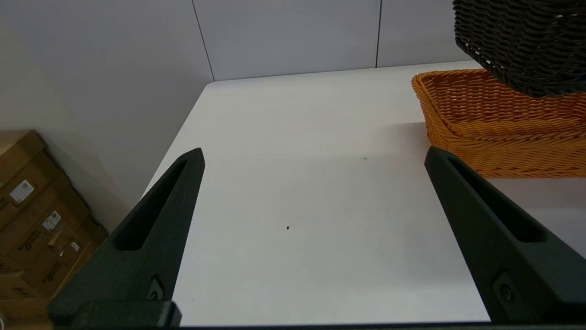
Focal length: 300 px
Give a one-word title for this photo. Baskets
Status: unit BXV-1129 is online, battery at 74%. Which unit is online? The unit online is BXV-1129.
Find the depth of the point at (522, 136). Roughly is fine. 32 centimetres.
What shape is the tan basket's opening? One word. Rectangular
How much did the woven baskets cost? I can't tell the baskets' price from the photo.
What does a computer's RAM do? RAM temporarily holds the data and programs a computer is currently using.
